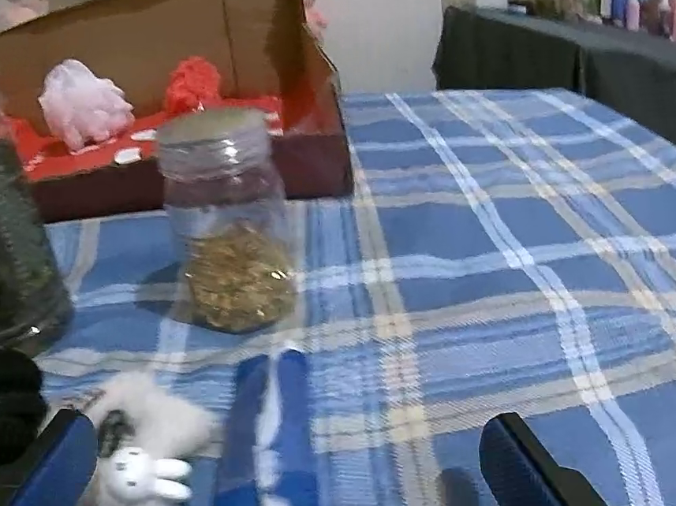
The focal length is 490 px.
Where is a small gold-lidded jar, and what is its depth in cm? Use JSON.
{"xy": [221, 180], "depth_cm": 15.9}
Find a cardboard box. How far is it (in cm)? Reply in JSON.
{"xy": [243, 20], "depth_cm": 43.7}
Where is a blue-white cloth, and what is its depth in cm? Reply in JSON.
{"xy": [532, 255], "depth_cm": 20.2}
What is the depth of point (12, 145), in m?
0.167
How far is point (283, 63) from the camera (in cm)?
46.4
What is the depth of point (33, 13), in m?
1.080
